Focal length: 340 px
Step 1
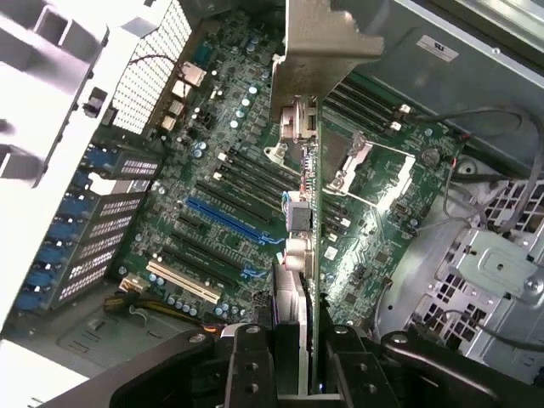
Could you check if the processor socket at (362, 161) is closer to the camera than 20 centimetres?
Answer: no
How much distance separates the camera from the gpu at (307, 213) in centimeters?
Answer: roughly 12.9 centimetres
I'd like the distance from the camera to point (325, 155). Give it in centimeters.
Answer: roughly 36.8 centimetres
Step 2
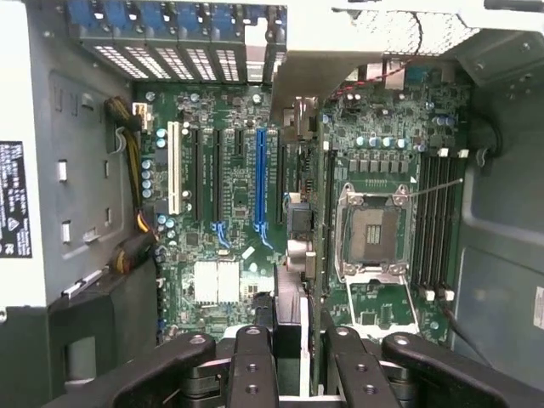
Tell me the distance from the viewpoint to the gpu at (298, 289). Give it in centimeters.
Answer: roughly 13.4 centimetres
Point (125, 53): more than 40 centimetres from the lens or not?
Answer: no
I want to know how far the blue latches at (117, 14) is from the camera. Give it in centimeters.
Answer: roughly 19.4 centimetres
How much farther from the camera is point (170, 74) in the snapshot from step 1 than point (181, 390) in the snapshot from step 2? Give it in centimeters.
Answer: 22.6 centimetres
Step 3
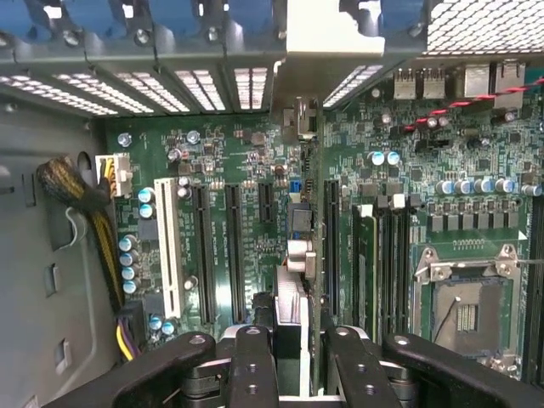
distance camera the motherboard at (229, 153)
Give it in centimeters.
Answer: roughly 21.0 centimetres
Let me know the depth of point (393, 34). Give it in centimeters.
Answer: roughly 10.1 centimetres
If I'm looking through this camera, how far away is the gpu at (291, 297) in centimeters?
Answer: roughly 13.0 centimetres
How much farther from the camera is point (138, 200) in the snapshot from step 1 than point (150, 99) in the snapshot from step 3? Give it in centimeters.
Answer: 19.5 centimetres
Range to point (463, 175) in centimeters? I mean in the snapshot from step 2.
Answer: roughly 33.8 centimetres
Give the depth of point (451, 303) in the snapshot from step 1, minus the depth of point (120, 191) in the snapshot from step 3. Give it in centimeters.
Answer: 17.6 centimetres
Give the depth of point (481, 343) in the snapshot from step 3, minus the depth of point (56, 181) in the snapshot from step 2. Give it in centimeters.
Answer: 3.5 centimetres
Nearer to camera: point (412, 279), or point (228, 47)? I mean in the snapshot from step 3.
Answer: point (228, 47)
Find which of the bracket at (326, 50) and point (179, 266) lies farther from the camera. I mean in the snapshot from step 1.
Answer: point (179, 266)
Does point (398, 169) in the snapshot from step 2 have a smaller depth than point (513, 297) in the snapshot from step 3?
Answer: no
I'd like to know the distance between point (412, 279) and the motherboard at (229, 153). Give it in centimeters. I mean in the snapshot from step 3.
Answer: roughly 14.9 centimetres
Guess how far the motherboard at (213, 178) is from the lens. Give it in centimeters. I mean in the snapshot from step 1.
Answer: roughly 36.6 centimetres
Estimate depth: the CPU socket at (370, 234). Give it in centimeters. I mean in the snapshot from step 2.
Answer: roughly 34.2 centimetres
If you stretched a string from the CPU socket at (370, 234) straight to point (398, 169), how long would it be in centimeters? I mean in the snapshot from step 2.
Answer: roughly 7.0 centimetres
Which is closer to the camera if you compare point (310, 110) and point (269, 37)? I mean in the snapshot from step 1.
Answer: point (310, 110)
